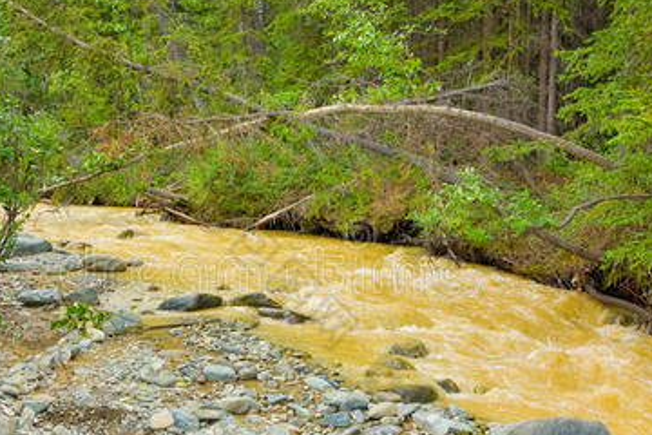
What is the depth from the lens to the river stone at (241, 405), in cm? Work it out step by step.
Edges: (218, 405), (259, 405)
Real size across the line of sight ≈ 35.3 cm
Size in pixels = 259 - 218 = 41 px
Focal length ≈ 570 px
Depth = focal length · real size / size in pixels = 570 · 35.3 / 41 = 490.8 cm
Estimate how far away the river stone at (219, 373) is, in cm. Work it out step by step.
Edges: (202, 372), (237, 375)
Real size across the line of sight ≈ 34.5 cm
Size in pixels = √((237 - 202)² + (375 - 372)²) = 35 px
Depth = focal length · real size / size in pixels = 570 · 34.5 / 35 = 561.9 cm
